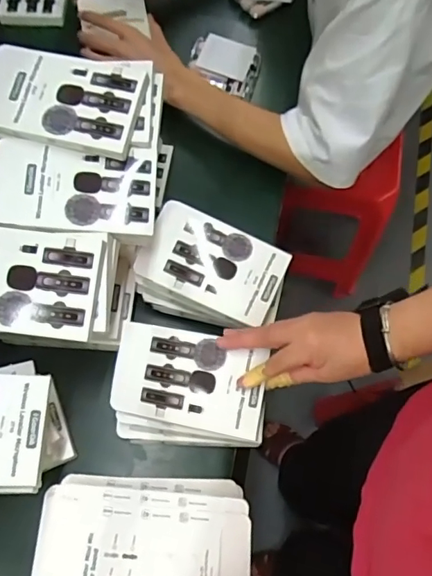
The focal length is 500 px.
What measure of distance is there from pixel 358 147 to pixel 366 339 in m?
0.255

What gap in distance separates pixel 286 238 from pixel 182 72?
3.026ft

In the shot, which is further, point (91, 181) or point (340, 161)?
point (340, 161)

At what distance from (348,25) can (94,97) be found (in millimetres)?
288

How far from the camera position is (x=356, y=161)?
2.091 feet

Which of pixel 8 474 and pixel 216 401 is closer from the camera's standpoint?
pixel 8 474

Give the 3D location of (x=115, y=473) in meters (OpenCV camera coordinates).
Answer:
(-0.116, 0.213, 0.562)

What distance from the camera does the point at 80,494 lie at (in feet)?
1.599

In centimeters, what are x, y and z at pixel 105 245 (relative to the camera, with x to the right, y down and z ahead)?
(-11.0, -4.3, 49.5)

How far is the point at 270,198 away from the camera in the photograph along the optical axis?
0.728 m

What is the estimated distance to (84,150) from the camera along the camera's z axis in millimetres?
521

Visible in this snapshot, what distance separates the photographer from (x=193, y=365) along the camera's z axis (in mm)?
539

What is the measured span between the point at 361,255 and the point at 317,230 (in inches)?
11.58

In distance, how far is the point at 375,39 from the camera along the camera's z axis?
0.548 metres

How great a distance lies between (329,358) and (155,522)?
0.781 feet

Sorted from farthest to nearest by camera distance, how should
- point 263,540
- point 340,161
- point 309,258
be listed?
point 309,258, point 263,540, point 340,161

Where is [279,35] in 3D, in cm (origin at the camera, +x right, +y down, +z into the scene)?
(10.7, -43.0, 85.9)

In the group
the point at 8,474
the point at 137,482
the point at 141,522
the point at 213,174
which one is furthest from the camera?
the point at 213,174

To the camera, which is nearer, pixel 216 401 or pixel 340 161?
pixel 216 401

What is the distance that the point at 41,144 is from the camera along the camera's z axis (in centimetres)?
52.6

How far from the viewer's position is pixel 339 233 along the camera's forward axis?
1565 mm

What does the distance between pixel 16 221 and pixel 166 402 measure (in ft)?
0.801

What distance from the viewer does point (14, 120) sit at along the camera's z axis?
0.514 meters
